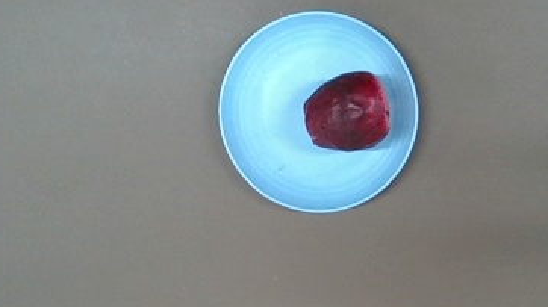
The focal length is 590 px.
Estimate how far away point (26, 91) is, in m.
0.61
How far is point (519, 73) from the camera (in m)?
0.59
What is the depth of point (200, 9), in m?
0.59
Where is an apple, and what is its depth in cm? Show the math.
Pixel: (345, 112)
Edge pixels: (304, 119), (388, 105)
Size in pixels = √((388 - 304)² + (119 - 105)²) = 85 px
True size ≈ 8.0 cm
Depth = focal length · true size / size in pixels = 590 · 8.0 / 85 = 55.5 cm
